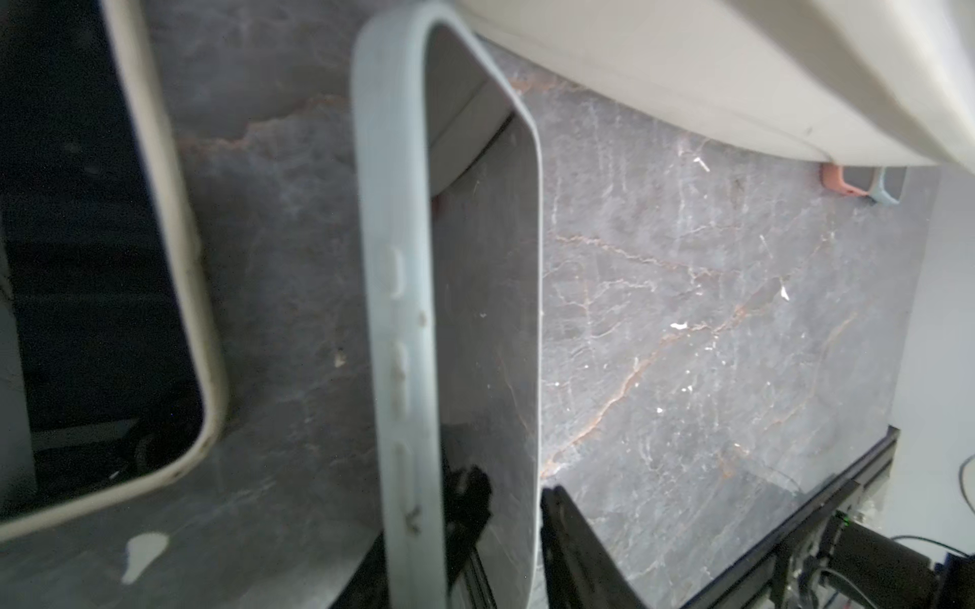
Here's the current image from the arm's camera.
Please report the left/right offset of the phone at x=113, y=387 from the gripper. Use inches. No need to be exact. Return JSON. Positive means right.
=> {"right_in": -3}
In the gripper's own coordinates, how far up or down is the phone at x=113, y=387 from its approach axis, in inches? No need to be exact. Return JSON. Use signs: + is up.
=> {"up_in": 2}
